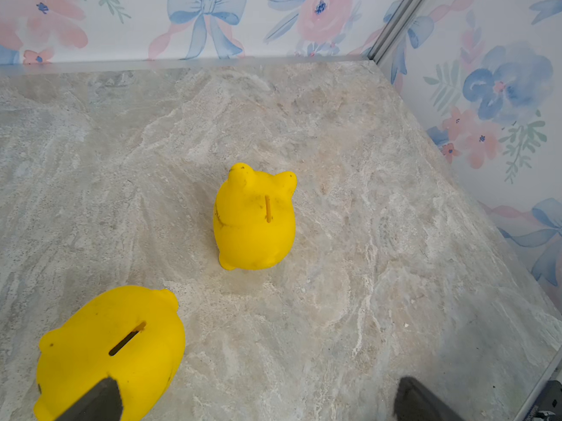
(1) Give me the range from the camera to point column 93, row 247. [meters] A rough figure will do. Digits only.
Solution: 0.31
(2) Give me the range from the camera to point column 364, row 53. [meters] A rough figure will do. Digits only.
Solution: 0.81
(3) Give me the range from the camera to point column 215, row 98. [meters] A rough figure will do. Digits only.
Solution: 0.49
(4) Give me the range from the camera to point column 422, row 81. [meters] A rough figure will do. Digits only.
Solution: 0.75
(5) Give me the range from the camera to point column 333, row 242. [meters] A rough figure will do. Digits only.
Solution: 0.45
